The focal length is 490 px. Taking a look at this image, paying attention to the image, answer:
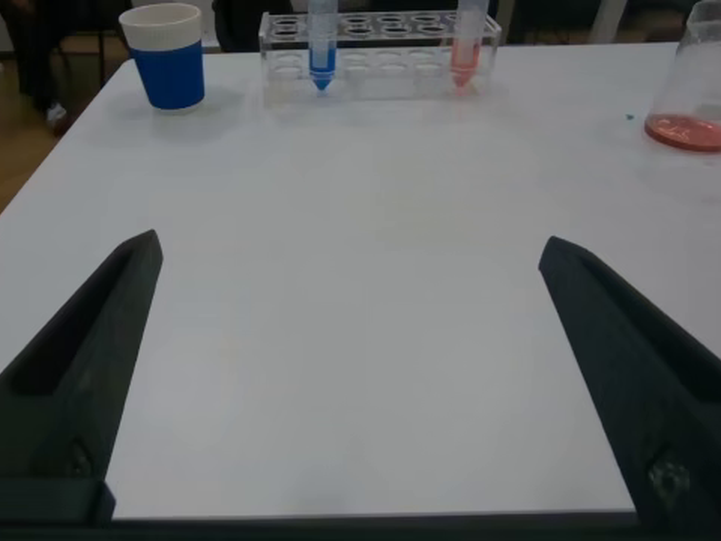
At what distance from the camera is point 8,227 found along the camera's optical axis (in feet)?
1.12

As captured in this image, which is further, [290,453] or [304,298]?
[304,298]

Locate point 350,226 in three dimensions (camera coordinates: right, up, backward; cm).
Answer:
(-0.8, 3.3, -36.1)

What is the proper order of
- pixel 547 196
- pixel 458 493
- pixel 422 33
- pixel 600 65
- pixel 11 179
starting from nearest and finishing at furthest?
pixel 458 493 → pixel 547 196 → pixel 422 33 → pixel 600 65 → pixel 11 179

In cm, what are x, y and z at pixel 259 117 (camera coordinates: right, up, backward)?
(-10.3, 15.4, -48.2)

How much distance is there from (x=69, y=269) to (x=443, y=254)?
257mm

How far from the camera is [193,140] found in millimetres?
447

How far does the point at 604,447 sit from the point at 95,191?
392 millimetres

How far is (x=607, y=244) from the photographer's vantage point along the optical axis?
35.9 centimetres

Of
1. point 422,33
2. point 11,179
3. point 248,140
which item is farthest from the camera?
point 11,179

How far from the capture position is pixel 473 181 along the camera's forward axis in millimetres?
412

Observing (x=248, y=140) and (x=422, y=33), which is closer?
(x=248, y=140)

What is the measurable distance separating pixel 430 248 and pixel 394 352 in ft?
0.32

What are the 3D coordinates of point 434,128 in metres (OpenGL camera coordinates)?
(0.070, 0.137, -0.476)

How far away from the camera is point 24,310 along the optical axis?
28.4 centimetres

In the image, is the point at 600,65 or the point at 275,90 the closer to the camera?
the point at 275,90

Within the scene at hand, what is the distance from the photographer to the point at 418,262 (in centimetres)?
33.4

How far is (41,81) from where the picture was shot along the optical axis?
6.113ft

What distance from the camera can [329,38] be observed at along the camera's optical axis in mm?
468

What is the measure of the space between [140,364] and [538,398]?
0.21 m

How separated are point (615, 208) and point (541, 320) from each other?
0.15m

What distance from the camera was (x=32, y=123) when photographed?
197.5 cm

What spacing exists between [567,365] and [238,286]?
0.20m
